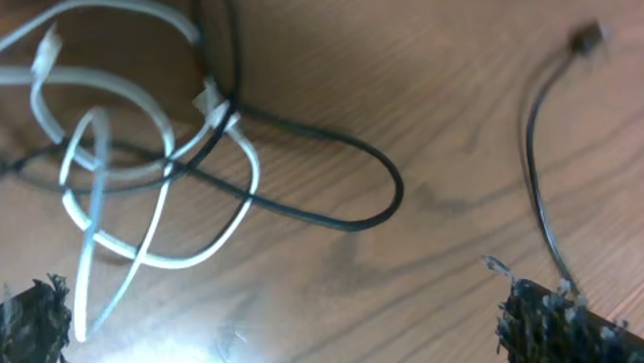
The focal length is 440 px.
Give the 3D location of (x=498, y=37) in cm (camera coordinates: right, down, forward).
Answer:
(13.2, -10.9, 34.2)

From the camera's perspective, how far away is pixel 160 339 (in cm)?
23.5

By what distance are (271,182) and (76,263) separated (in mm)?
117

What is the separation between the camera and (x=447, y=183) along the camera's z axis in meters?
0.315

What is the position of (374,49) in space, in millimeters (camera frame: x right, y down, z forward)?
(35, -89, 300)

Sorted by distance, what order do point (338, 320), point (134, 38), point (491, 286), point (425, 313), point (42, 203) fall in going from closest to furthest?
point (42, 203)
point (134, 38)
point (338, 320)
point (425, 313)
point (491, 286)

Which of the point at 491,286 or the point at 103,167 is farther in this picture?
the point at 491,286

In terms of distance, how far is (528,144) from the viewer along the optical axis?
0.346 metres

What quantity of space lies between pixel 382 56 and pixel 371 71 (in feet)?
0.046

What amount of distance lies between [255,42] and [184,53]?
0.044m

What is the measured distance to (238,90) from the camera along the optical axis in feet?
0.858

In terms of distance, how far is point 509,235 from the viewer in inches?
13.10

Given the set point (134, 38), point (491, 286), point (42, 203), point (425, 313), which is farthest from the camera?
point (491, 286)

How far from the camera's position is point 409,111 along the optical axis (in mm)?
307

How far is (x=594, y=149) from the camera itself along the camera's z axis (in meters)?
0.372

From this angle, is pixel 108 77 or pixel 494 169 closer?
pixel 108 77

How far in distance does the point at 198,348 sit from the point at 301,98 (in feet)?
0.527

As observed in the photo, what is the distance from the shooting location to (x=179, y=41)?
0.249 m

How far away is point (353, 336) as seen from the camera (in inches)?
11.02

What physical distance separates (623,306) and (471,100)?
20.6cm

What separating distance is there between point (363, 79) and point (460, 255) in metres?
0.138

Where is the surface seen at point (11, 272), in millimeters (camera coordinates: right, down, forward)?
(-159, 47, 209)

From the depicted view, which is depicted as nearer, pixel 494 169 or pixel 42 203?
pixel 42 203
